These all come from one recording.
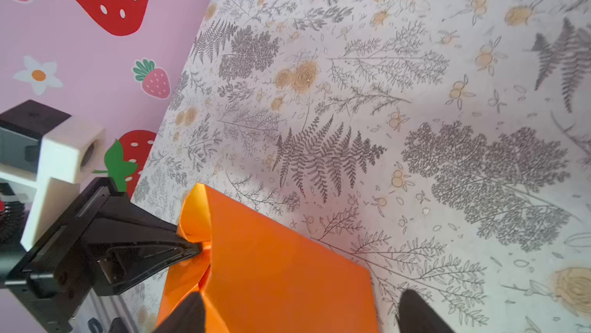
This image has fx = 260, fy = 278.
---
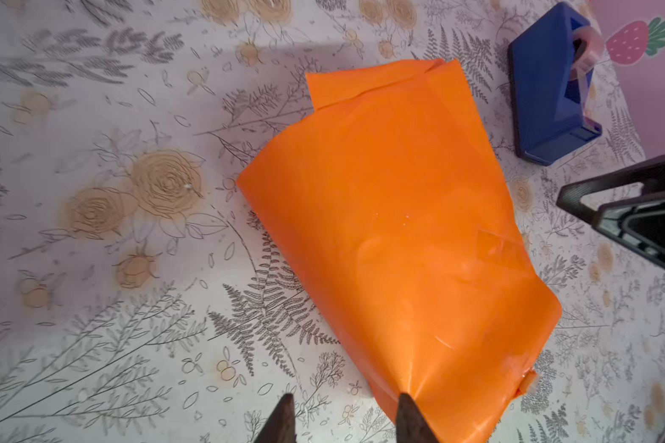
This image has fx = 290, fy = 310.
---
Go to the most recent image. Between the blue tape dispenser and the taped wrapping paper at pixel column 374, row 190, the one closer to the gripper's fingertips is the taped wrapping paper.
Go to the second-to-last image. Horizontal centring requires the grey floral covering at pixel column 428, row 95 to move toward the left.
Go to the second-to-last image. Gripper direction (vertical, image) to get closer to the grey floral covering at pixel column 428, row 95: up.
